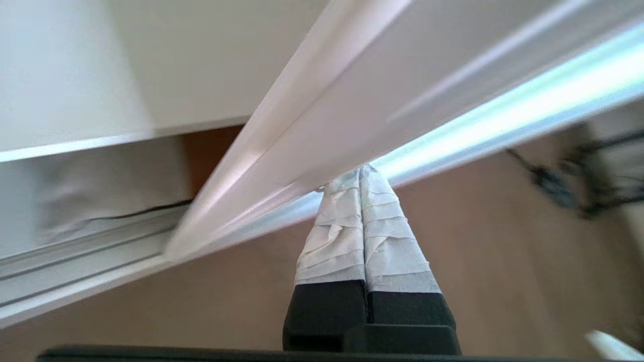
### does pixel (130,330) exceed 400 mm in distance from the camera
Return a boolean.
True

